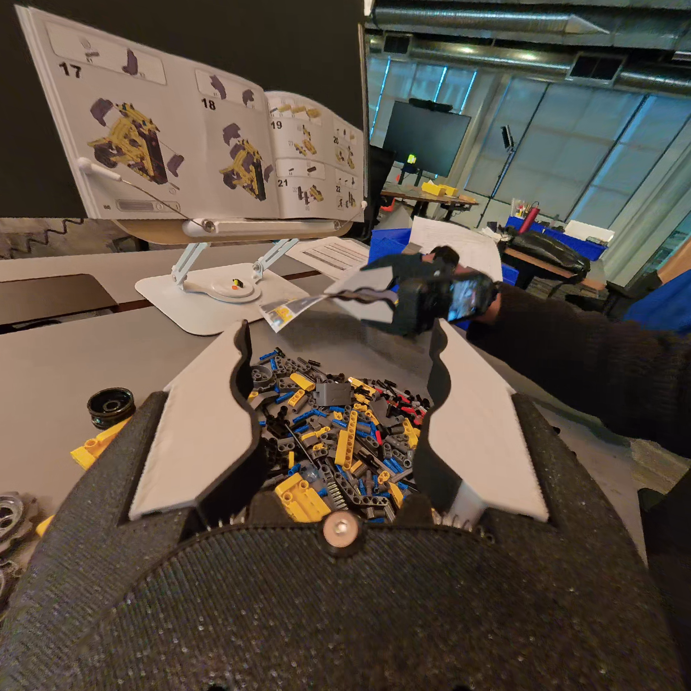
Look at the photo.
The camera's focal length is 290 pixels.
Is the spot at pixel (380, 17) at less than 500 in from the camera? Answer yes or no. Yes.
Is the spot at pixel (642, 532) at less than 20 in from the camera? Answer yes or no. Yes.
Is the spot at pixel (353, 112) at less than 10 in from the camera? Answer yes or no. No.
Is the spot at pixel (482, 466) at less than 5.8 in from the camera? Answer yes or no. Yes.
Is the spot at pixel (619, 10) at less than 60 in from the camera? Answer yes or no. No.
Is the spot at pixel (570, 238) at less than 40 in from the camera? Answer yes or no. No.
